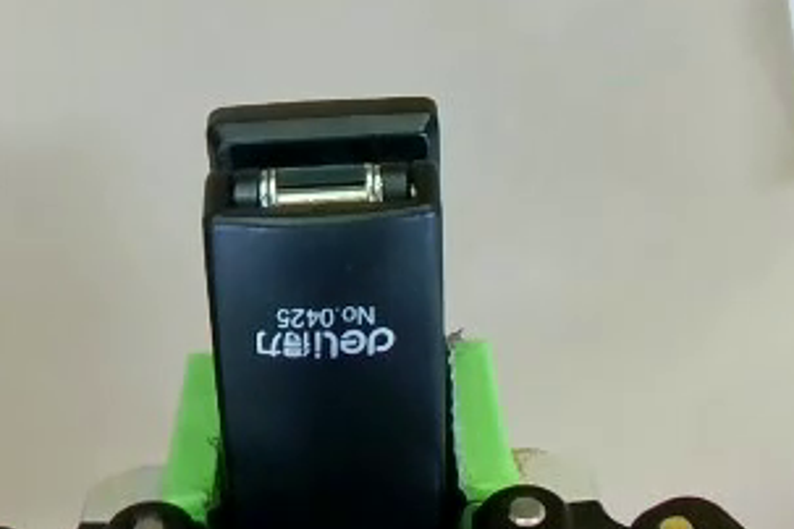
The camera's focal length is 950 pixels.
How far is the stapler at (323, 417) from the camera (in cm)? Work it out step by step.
Real size: about 2.8 cm
Endpoints: (222, 421), (453, 413)
Size in pixels = sqrt((453 - 222)^2 + (421 - 413)^2) = 231 px
Distance from the camera = focal length * real size / size in pixels = 950 * 2.8 / 231 = 11.5 cm
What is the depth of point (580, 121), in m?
0.359
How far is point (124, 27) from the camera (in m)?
0.304
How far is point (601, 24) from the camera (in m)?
0.363
